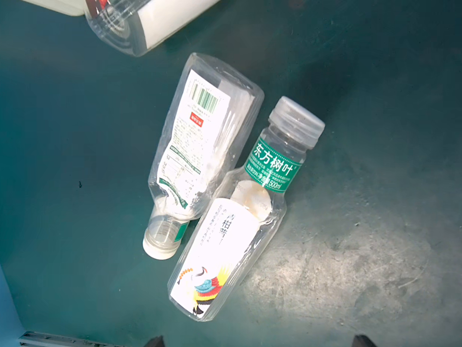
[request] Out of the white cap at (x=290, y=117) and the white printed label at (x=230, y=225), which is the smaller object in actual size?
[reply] the white cap
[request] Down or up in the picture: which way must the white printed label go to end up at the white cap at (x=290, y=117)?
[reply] up
